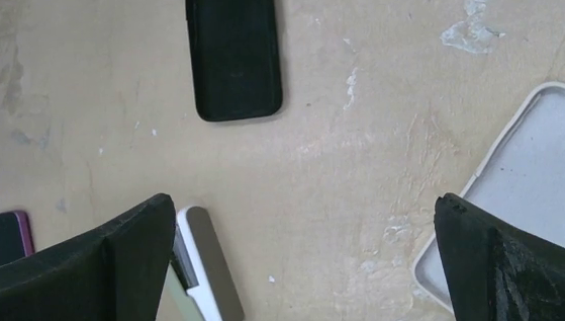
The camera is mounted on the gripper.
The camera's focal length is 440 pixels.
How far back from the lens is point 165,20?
about 38.0cm
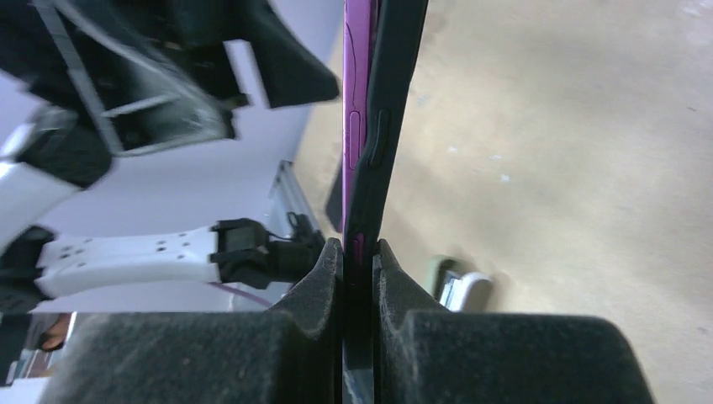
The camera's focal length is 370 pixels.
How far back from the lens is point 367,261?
about 11.0cm
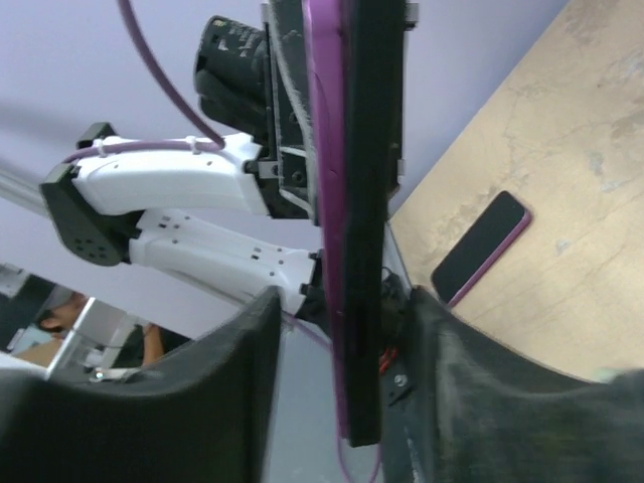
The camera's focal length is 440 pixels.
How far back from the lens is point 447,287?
about 51.8cm
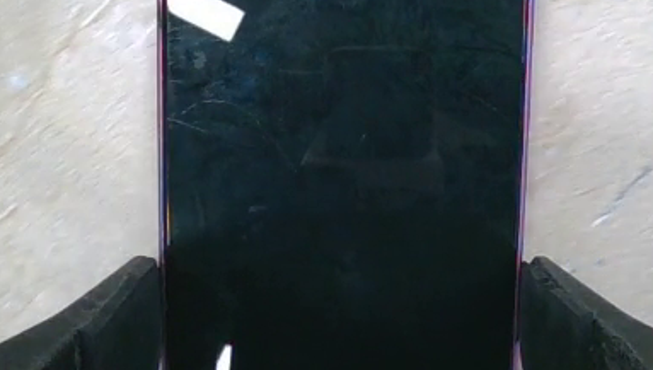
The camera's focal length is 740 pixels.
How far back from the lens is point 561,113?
about 15.0cm
